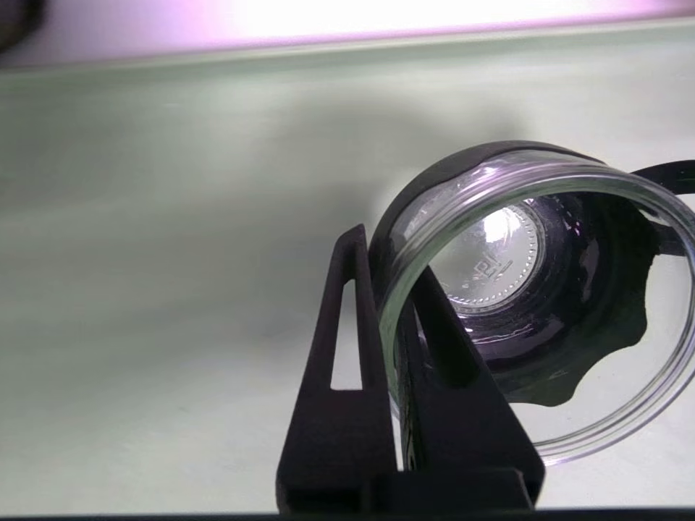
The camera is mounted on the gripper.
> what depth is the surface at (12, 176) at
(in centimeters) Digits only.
14.8
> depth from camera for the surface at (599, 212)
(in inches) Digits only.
4.7
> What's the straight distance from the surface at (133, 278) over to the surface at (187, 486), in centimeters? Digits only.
7.8
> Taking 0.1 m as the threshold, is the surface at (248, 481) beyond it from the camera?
Yes
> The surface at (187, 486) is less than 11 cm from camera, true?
No
